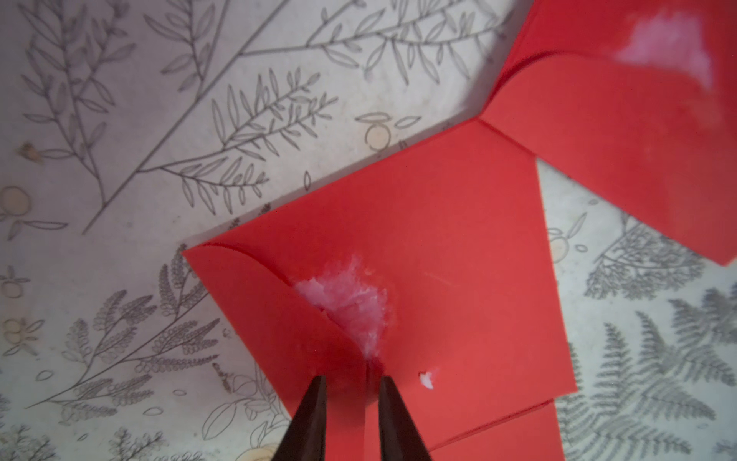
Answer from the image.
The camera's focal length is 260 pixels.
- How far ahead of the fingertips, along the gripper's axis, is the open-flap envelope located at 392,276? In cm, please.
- 1.0 cm
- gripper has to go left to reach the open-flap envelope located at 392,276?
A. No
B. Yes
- A.
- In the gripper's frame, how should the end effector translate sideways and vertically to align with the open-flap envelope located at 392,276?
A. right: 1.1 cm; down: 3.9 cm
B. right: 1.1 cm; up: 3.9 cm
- B.
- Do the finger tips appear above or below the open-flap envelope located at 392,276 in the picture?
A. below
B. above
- A.
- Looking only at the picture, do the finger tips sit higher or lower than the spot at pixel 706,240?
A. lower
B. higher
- A.
